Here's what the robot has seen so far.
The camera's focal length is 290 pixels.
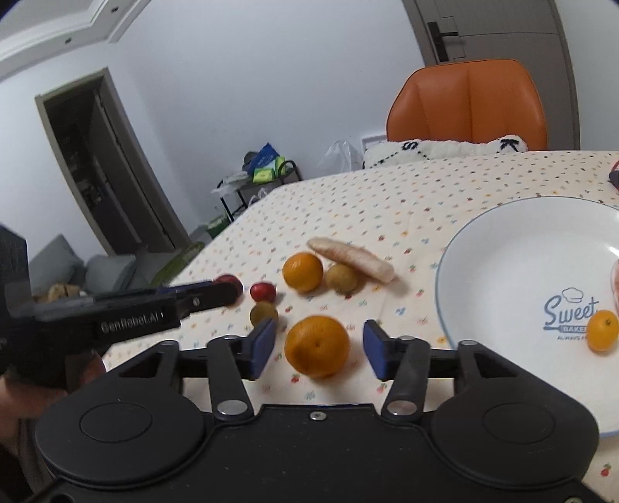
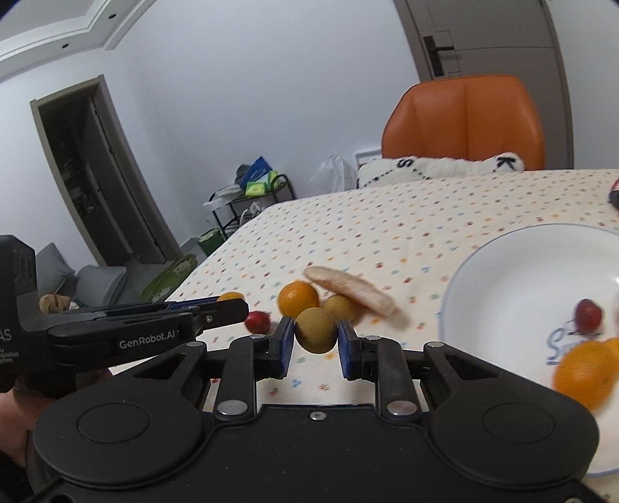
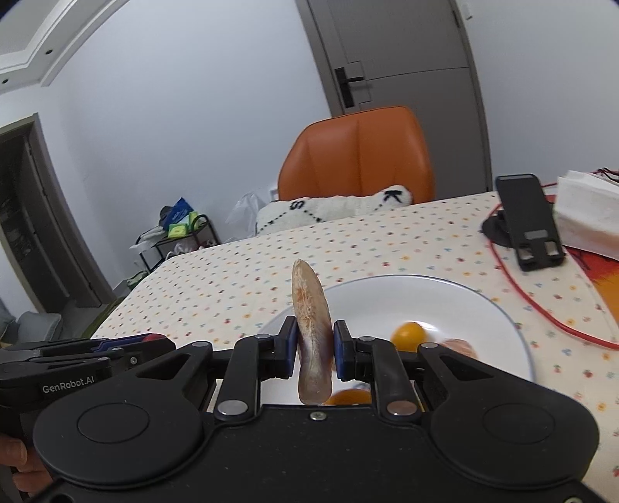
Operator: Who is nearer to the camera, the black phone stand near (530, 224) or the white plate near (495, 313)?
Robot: white plate
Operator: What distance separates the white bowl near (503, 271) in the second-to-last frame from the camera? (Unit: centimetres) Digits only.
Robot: 19
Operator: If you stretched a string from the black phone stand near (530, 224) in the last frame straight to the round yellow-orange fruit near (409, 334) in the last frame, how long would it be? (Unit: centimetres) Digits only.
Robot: 20
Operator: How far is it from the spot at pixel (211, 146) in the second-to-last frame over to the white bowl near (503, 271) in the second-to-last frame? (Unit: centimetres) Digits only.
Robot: 227
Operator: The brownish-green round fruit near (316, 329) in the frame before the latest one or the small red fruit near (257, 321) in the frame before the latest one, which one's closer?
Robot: brownish-green round fruit
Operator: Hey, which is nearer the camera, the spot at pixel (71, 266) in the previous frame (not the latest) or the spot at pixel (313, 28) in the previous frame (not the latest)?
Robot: spot at pixel (313, 28) in the previous frame (not the latest)
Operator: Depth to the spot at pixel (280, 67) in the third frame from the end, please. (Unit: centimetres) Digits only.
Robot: 155
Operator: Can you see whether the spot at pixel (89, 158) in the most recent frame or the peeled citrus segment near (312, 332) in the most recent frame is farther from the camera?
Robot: spot at pixel (89, 158) in the most recent frame
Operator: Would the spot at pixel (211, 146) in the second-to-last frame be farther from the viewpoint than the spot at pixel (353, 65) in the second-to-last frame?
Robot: Yes.
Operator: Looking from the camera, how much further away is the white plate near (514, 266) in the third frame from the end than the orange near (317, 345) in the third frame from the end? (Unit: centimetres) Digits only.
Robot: 3
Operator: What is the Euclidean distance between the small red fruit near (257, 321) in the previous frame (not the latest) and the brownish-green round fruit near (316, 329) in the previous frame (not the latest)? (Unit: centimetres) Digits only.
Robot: 14
